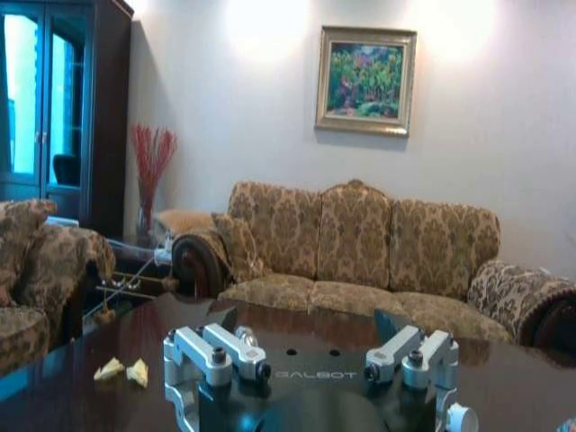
When the scraps at (139, 373) and point (71, 238) are compared by camera distance, the farther is point (71, 238).
The scraps at (139, 373) and point (238, 153) are 2.07 meters apart.
Along the camera's viewing axis, point (238, 153) is 2.60 meters out.
